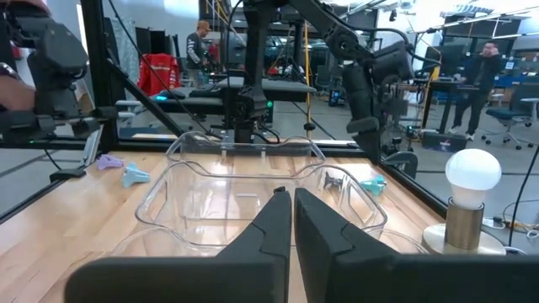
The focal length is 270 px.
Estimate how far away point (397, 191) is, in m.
0.594
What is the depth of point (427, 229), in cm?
41.3
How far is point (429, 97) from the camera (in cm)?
350.4
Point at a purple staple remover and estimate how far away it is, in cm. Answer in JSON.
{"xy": [107, 161], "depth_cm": 63.9}
